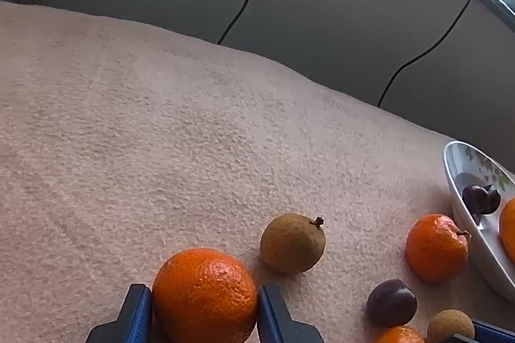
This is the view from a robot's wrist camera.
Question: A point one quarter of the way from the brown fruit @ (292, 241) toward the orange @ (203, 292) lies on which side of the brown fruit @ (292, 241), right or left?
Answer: left

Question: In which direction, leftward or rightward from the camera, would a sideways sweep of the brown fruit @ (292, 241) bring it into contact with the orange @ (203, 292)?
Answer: leftward

